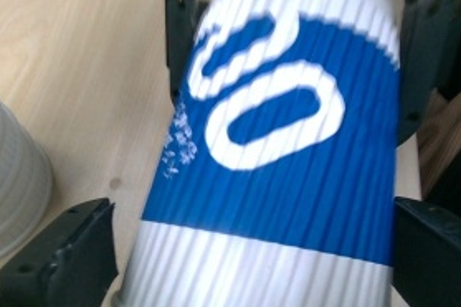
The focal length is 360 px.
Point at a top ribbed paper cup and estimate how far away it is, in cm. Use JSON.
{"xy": [255, 289], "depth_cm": 6.4}
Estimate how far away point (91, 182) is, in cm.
18.3
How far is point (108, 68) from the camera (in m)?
0.216
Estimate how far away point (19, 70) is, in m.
0.217
